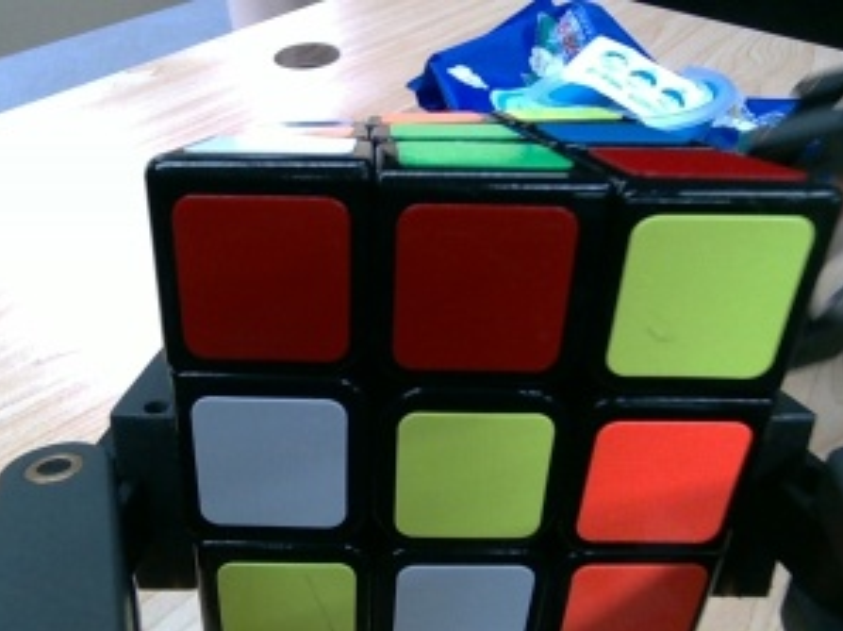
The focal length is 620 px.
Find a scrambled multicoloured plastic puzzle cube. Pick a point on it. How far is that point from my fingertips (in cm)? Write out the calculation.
Where the fingertips would meet: pixel (419, 350), depth ≈ 11.2 cm
Scrambled multicoloured plastic puzzle cube: pixel (482, 304), depth ≈ 6.2 cm
Forward = object depth - fingertip depth = 6.2 - 11.2 = -5.0 cm
Right of the fingertips ≈ 0.2 cm
Down from the fingertips ≈ -0.6 cm
Total distance = sqrt(forward^2 + right^2 + down^2) = sqrt((-5.0)^2 + 0.2^2 + (-0.6)^2) = 5.0 cm
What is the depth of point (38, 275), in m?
0.285
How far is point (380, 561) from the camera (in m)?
0.075
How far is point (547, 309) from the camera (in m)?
0.062
